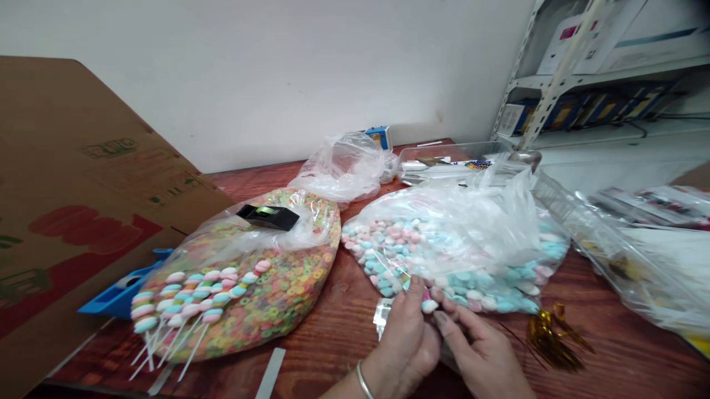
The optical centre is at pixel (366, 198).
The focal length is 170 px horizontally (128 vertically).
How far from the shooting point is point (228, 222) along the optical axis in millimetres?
537

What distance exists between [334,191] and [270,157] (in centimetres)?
88.3

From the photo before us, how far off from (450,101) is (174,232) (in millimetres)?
1378

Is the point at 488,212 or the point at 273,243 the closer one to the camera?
the point at 488,212

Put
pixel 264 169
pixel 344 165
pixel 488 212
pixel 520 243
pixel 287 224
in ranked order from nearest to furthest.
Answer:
pixel 520 243
pixel 488 212
pixel 287 224
pixel 344 165
pixel 264 169

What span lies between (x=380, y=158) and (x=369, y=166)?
53 millimetres

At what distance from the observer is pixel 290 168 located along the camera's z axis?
1164 mm

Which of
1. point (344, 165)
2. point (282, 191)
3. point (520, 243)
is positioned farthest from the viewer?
point (344, 165)

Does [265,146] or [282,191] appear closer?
[282,191]

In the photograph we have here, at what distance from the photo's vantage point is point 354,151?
0.631 metres

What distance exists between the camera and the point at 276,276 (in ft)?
1.270

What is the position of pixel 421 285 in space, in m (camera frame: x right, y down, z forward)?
(0.078, 0.162, 0.246)

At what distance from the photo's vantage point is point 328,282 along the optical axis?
42.2 centimetres

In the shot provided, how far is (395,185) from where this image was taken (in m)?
0.733

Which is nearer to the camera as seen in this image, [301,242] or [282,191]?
[301,242]

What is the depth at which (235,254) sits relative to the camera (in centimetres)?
42.5

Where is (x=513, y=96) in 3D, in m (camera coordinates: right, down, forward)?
(0.698, -0.642, 0.825)

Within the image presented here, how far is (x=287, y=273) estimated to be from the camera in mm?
373

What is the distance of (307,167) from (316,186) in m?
0.353

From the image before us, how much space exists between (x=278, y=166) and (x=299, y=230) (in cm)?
99.6

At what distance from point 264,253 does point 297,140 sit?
0.876 meters

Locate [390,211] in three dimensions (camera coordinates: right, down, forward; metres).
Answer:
(0.069, 0.049, 0.485)

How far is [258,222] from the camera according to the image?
489 mm
